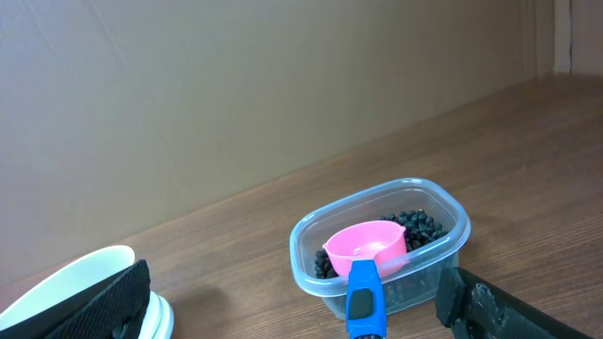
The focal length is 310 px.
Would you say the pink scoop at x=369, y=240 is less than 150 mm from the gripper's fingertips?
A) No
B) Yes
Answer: A) No
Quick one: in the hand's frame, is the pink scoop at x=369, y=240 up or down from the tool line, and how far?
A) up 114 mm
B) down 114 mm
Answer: B) down 114 mm
